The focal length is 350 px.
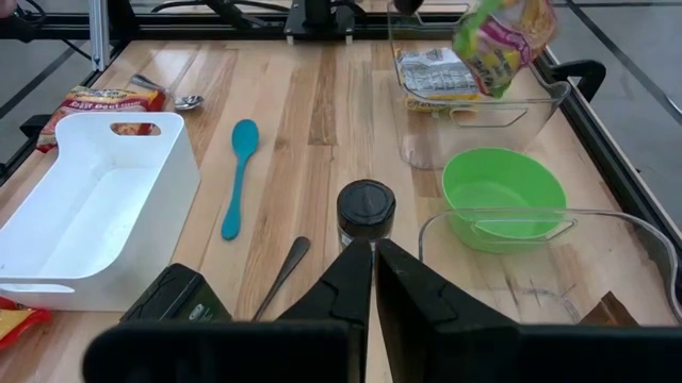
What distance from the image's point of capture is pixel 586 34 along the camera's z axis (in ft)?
8.436

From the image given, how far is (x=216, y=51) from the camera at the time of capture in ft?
2.042

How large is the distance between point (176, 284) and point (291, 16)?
57.2 cm

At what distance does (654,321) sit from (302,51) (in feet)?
1.958

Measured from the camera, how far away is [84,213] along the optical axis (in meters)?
0.383

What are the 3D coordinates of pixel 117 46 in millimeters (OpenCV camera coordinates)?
(-413, -273, 631)

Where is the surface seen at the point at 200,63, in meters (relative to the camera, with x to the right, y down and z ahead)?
(-0.245, -0.228, 0.599)

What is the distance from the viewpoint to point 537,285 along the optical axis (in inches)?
12.79

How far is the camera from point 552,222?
0.329m

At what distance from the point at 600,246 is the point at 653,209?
7.4 cm

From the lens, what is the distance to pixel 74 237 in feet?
1.186

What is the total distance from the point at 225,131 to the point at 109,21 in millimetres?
353

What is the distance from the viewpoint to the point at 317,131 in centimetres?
47.4

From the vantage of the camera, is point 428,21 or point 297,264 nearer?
point 297,264

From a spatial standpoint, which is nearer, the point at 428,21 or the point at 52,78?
the point at 428,21

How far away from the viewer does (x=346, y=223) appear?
0.252 meters

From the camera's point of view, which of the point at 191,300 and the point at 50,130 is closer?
the point at 191,300

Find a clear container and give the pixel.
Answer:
(475, 106)
